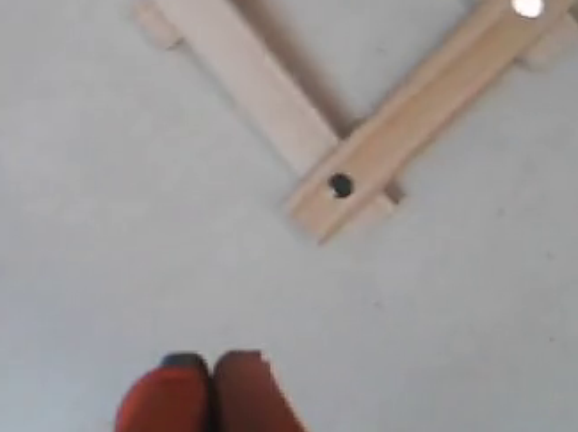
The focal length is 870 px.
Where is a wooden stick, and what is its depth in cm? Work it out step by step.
Pixel: (482, 48)
Edge pixels: (416, 68), (458, 112)
Size in pixels = sqrt((458 - 416)^2 + (112 - 68)^2) = 61 px
Physical size: about 1.7 cm
Depth = focal length * physical size / size in pixels = 870 * 1.7 / 61 = 24.2 cm
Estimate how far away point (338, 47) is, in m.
0.265
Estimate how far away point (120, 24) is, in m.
0.274
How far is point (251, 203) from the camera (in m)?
0.272
